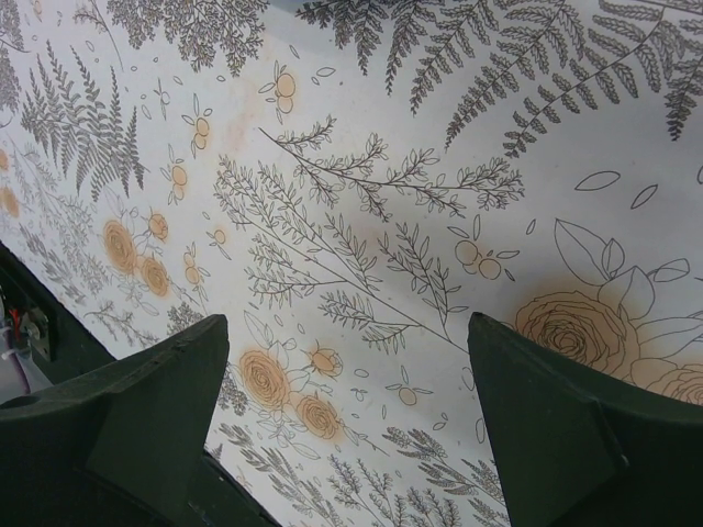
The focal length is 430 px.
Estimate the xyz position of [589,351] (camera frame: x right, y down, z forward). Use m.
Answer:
(0.083, 0.029, 0.149)

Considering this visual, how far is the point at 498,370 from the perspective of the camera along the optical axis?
0.12 meters

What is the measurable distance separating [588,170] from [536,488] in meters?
0.09

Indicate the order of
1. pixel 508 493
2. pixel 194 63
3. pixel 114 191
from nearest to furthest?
pixel 508 493 → pixel 194 63 → pixel 114 191

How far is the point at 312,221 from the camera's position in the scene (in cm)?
20.0

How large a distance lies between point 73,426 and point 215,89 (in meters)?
0.18

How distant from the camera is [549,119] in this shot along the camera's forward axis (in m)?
0.14

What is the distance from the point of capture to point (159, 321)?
30.4 cm

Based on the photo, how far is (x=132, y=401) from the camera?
0.08 meters

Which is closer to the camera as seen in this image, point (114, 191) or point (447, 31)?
point (447, 31)

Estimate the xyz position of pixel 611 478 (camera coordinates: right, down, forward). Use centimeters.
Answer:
(4.1, 3.3, 6.7)

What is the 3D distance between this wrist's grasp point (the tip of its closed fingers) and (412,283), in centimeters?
4.3

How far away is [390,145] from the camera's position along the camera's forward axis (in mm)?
167

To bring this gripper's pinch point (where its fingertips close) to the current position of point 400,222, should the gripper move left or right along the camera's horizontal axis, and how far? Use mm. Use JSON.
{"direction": "right", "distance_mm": 21}

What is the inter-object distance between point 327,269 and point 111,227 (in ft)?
0.62

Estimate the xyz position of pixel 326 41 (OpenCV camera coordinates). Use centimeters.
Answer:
(-1.0, -8.9, 16.9)

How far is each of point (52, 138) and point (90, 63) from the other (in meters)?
0.09

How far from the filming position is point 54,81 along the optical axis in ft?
0.95

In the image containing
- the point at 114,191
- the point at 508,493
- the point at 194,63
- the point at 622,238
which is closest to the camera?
the point at 508,493

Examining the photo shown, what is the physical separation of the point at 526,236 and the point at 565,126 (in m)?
0.04

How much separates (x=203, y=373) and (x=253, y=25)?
0.491 ft

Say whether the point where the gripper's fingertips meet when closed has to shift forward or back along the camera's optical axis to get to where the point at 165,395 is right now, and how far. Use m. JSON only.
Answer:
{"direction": "back", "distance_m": 0.051}

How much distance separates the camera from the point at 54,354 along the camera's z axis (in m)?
0.44

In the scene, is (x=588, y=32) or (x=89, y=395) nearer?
(x=89, y=395)

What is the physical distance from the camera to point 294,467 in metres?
0.27

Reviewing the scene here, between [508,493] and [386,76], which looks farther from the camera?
[386,76]

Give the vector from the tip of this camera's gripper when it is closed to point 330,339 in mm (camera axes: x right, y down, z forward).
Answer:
(-10, 17, 68)
